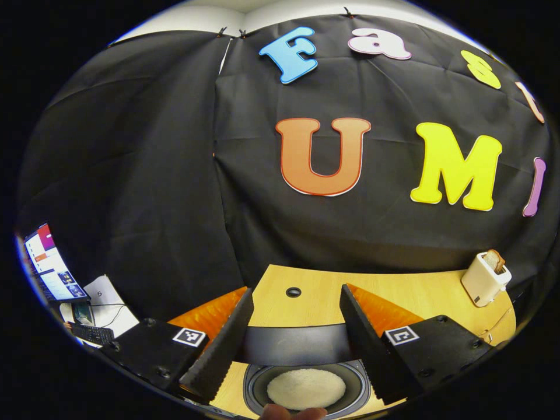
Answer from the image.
**The surface at (217, 163) and the surface at (305, 137): which one is nearer to the camera?**
The surface at (305, 137)

**From the camera, how far is the surface at (381, 208)? No need to be exact.**
52 cm

**Give me the depth of the surface at (384, 193). No need to be exact.**
50 cm

**What's the camera's distance to the surface at (411, 92)? No need to be exact.**
33 cm

**How long would a straight line from the surface at (217, 163) to the surface at (381, 208) be? No need to be exact.**
65 cm

**From this vantage point, how far off is the surface at (319, 153)? No need to be exact.**
56 cm

**Find the depth of the surface at (205, 117). No need to be exact.**
63 cm

